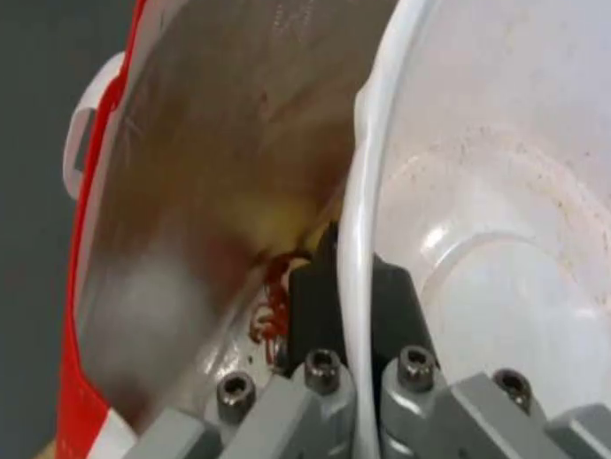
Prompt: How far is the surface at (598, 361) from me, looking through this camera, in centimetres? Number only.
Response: 18

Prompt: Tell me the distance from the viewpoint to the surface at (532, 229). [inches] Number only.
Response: 7

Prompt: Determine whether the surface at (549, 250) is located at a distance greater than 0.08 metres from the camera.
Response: yes

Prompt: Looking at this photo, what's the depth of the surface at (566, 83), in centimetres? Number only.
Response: 18

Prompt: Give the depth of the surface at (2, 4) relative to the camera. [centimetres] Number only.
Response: 41

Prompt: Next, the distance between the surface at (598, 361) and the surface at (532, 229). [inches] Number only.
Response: 2

